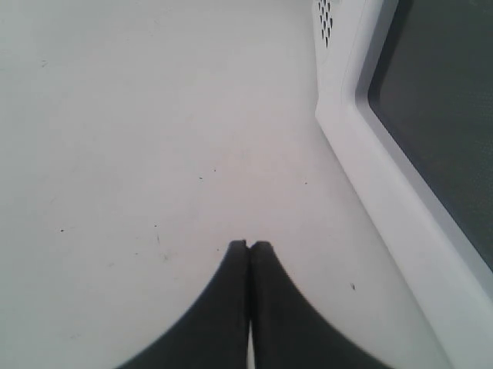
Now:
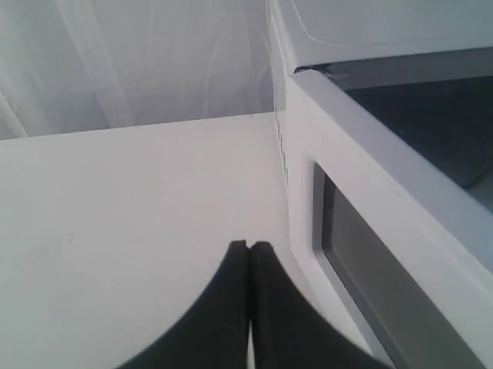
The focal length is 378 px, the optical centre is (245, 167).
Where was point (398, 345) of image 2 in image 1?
[480, 191]
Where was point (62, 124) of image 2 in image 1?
out of view
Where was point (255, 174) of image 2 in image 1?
[279, 50]
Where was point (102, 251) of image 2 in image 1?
[78, 84]
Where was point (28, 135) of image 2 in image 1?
out of view
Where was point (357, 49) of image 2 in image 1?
out of view
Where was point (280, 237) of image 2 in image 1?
[300, 111]
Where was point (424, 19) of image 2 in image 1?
out of view
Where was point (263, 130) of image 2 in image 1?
[296, 14]
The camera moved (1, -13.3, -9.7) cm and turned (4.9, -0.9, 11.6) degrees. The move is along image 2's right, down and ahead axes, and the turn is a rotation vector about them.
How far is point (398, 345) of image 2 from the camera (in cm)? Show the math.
In image 1: (480, 191)
Lens distortion: small
Corrected for the turn = (480, 191) rotated by (-4.9, 0.9, -11.6) degrees = (492, 175)
Shift in y = 175 - 345 = -170 px
Pixels from centre = 175 - 167 = 8 px
Depth = (focal length × move down - pixels from centre × move ahead) / shift = (378 × (-13.3) - 8 × (-9.7)) / (-170) = (-5027.4 - (-77.6)) / (-170) = -4949.8 / (-170) = 29.1 cm
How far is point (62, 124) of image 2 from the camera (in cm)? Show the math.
In image 1: out of view, so can't triangulate
Depth by eye ≈ 84.6 cm
